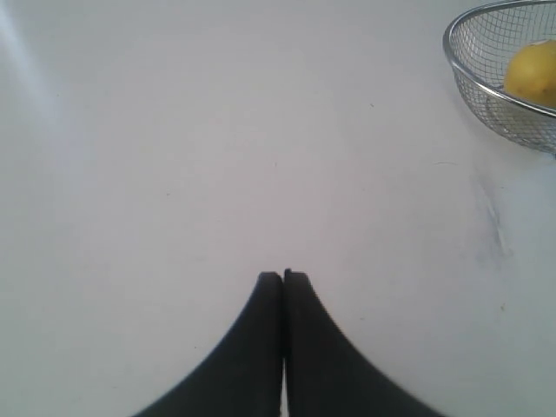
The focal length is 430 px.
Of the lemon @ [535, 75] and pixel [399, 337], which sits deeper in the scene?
lemon @ [535, 75]
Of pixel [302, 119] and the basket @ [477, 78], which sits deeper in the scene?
pixel [302, 119]
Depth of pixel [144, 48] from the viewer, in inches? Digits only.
20.1
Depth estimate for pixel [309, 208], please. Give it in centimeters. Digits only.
31.8
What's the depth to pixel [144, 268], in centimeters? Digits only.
28.1
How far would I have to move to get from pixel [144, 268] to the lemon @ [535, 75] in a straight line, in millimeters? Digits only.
335
